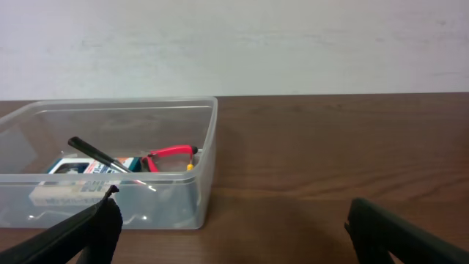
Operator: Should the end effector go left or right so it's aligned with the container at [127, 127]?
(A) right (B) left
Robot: (B)
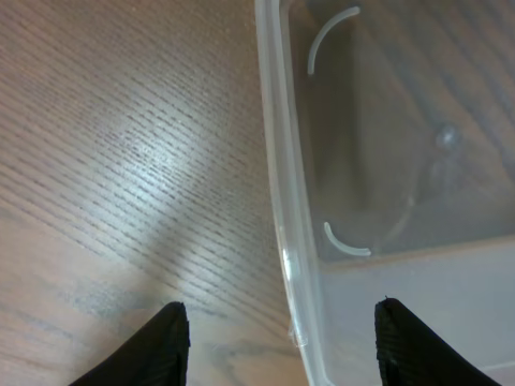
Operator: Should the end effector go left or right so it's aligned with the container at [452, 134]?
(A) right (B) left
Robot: (A)
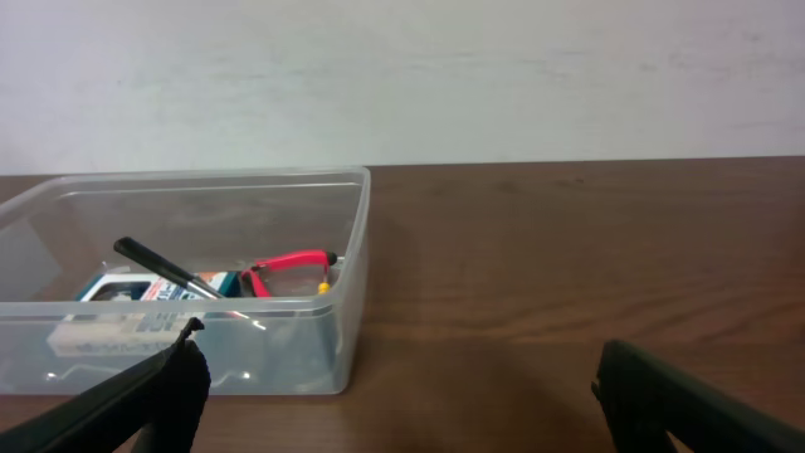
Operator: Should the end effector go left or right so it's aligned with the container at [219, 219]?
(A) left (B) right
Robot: (A)
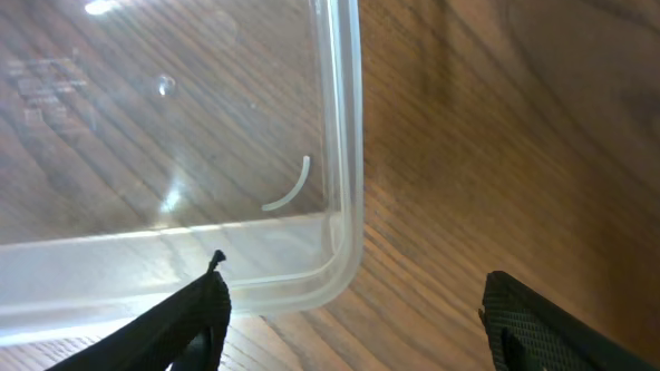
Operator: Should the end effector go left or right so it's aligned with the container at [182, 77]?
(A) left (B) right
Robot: (A)
